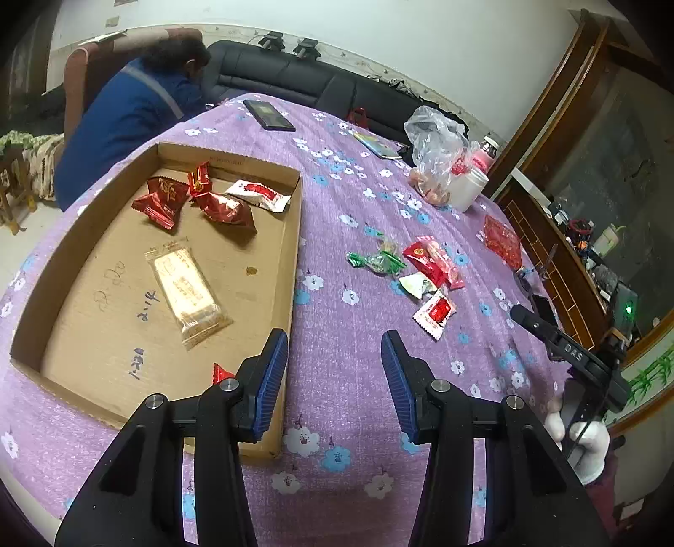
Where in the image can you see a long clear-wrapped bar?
(185,290)

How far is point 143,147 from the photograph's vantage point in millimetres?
273

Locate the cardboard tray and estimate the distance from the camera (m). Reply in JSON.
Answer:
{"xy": [294, 235], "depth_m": 0.239}

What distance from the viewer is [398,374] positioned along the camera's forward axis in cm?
8.7

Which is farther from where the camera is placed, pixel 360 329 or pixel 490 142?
pixel 490 142

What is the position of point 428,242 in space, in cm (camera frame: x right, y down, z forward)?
(14.2, -4.9, 37.0)

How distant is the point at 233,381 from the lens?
0.264 feet

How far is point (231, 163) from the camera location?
11.23 inches

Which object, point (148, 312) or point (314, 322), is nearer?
point (148, 312)

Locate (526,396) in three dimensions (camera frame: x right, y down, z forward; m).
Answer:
(0.277, 0.175, 0.266)

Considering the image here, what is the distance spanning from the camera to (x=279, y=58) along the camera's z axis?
3.518 feet

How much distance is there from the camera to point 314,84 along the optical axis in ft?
3.823

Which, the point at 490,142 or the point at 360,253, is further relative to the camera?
the point at 490,142

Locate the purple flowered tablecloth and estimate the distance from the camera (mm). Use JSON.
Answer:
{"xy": [349, 201], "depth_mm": 376}

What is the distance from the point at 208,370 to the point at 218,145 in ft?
1.103

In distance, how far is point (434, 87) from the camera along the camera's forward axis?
130.6 centimetres

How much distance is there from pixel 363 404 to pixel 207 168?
0.307 metres

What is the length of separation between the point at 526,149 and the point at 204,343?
202.0 centimetres

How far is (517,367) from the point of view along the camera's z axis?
0.297 metres

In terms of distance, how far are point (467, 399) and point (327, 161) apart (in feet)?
1.465
